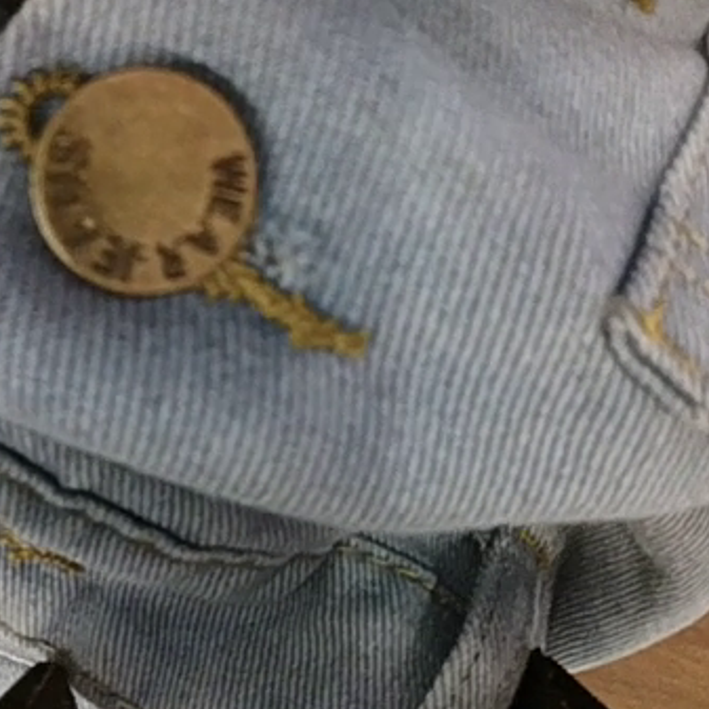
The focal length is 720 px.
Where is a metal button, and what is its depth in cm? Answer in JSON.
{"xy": [142, 181], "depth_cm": 5.5}
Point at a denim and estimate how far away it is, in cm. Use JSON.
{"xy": [630, 245], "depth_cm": 6.1}
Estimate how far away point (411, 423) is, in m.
0.062
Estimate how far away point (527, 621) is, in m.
0.087
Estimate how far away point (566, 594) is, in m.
0.097
